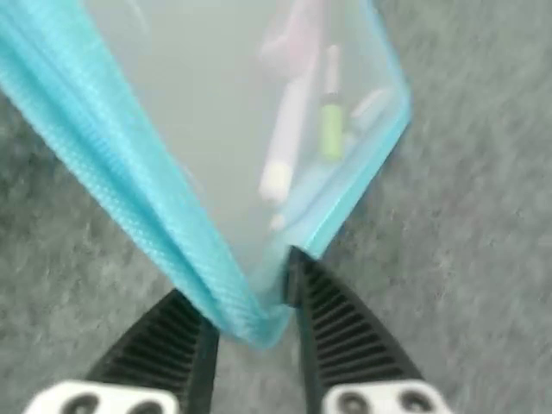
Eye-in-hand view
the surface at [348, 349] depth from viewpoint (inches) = 3.6
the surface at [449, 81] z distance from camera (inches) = 9.7
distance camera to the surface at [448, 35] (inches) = 9.6
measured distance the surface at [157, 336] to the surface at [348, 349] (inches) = 1.7
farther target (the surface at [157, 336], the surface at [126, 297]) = surface at [126, 297]
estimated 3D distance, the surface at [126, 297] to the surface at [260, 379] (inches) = 3.3
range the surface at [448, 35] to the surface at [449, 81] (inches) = 1.1
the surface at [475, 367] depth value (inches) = 9.7
